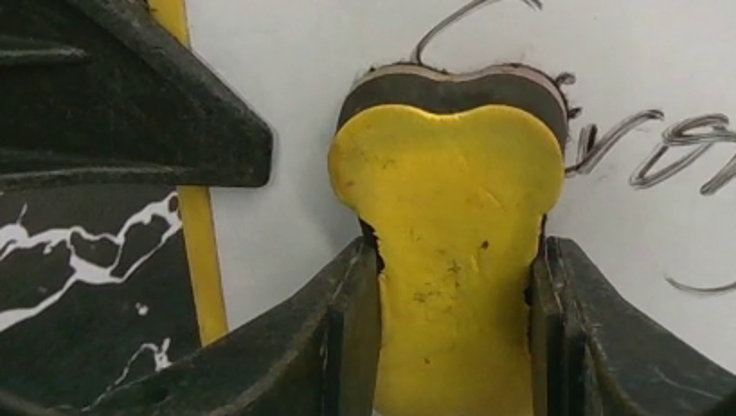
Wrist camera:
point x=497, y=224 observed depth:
128 mm
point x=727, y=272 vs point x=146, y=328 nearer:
point x=727, y=272
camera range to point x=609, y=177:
139 mm
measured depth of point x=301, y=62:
136 mm
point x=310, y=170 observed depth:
148 mm
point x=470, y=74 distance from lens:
129 mm
